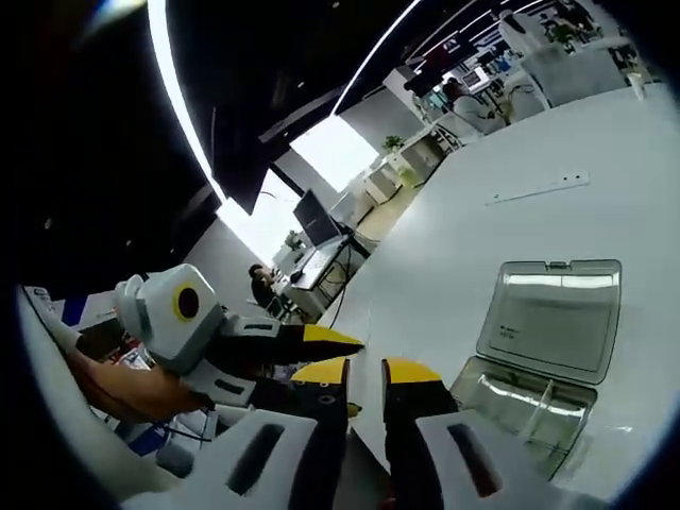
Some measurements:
The point at (207, 152) is further than the point at (524, 258) by how much? (in inches) Reply in plain English. -> By about 60.9 inches.
Need the farther of the point at (349, 118) and the point at (253, 232) from the camera. Reply in plain English. -> The point at (349, 118) lies farther out.
Find the distance between the point at (470, 319) and the point at (349, 118). (in inches) Reply in plain English. -> About 203.3 inches apart.
If you measured straight from the point at (524, 258) to the point at (253, 232) with a ruler, what would you get? (in inches) Reply in plain English. -> About 158.2 inches, straight-line.
From where the camera is, is the point at (470, 319) the more distant one compared to the point at (250, 202)? -> No.
How much distance separates the camera from the point at (186, 286)? (in inches) Reply in plain English. -> I'd say 4.9 inches.
